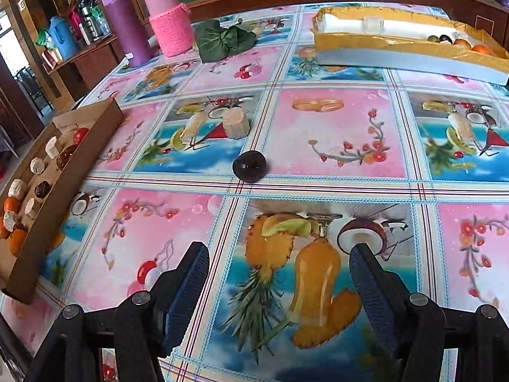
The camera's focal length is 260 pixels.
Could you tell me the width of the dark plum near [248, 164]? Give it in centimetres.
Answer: Around 2.7 centimetres
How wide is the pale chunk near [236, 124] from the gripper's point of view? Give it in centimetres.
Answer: Around 2.5 centimetres
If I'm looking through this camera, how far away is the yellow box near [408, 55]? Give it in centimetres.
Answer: Around 27.1 centimetres
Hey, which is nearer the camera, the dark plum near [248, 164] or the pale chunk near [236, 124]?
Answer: The dark plum
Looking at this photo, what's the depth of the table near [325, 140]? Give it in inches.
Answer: Around 9.1 inches
